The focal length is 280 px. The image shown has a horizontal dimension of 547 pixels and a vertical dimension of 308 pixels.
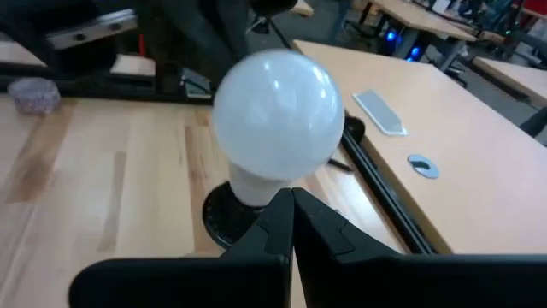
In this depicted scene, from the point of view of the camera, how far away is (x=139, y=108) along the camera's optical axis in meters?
0.518

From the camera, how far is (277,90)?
3.93 inches

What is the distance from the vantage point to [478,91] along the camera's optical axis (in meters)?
3.189

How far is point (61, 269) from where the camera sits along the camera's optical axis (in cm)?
29.6

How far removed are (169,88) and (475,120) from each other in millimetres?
943

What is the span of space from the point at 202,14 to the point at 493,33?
3.474 m

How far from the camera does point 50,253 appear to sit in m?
0.304

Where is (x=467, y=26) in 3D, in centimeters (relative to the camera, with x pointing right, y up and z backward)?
(186.9, 119.7, -263.1)

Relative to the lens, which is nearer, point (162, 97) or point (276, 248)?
point (276, 248)

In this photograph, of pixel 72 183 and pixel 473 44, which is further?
pixel 473 44

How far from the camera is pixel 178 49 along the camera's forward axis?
0.181 metres

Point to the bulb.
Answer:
(278, 115)

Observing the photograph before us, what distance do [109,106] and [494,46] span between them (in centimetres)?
358.9

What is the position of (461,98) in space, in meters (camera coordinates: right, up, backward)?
(0.706, 0.196, -1.026)

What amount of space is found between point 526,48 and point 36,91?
13.432 feet

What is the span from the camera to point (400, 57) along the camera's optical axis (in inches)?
103.63

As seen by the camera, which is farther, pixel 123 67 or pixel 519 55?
pixel 519 55

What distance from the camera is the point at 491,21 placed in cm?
270.2
